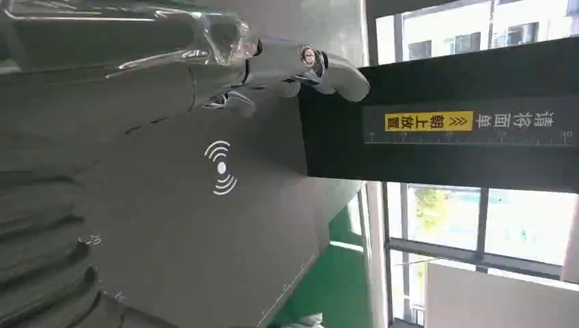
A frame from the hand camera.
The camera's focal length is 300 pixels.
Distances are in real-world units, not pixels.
A straight line from the spot at pixel (x=144, y=178) to the spot at pixel (x=373, y=77) would be 27.5 centimeters long.
The actual distance between the spot at pixel (x=371, y=113) and the spot at pixel (x=532, y=139) is close to 16.6 centimeters.
The spot at pixel (x=144, y=178) lies at roughly 21.8 centimeters from the camera.
